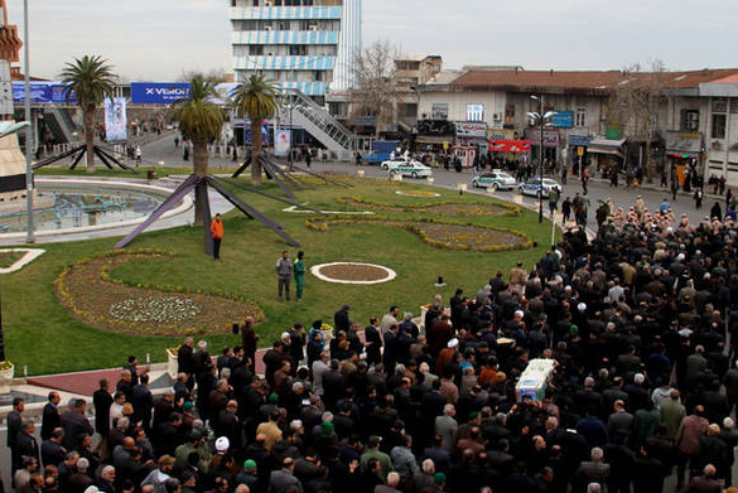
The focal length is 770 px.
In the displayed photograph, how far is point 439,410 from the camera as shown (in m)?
13.3

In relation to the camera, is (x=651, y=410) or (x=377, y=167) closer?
(x=651, y=410)

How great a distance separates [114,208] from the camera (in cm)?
3954

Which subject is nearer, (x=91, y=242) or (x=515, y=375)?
(x=515, y=375)

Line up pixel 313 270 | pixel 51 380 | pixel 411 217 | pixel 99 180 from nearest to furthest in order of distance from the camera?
pixel 51 380 < pixel 313 270 < pixel 411 217 < pixel 99 180

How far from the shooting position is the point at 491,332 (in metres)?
16.7

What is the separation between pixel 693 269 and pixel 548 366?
30.8 ft

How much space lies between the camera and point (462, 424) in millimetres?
12572

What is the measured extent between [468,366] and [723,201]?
4267 cm

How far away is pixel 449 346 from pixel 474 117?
61.8 meters

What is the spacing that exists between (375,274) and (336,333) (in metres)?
10.7

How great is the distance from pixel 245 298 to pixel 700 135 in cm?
4476

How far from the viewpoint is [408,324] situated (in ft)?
56.5

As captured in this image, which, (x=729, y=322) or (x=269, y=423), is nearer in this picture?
(x=269, y=423)

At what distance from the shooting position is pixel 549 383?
45.5ft

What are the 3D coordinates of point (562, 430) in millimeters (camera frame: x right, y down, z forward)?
(2889, 2758, 11807)

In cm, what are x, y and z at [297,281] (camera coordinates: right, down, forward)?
(-220, 107, 2347)

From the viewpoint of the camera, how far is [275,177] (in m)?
43.1

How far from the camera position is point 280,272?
2344 cm

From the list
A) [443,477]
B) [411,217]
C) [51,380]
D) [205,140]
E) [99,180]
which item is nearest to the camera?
[443,477]

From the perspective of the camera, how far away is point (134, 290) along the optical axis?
23.7m

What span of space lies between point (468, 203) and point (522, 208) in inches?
126

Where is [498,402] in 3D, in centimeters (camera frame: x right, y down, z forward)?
(214, 258, 1293)
